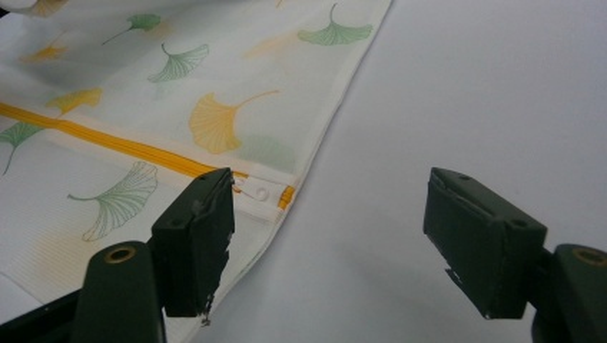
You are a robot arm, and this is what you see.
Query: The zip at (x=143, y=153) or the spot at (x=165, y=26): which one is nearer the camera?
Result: zip at (x=143, y=153)
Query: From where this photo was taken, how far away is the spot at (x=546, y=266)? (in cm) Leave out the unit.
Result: 6.5
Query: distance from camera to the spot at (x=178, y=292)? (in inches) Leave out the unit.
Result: 2.8
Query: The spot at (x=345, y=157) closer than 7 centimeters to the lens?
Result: Nope.
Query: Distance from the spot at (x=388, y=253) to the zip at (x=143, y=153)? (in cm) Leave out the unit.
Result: 15.9
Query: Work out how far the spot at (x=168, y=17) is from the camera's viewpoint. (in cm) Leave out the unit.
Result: 31.0
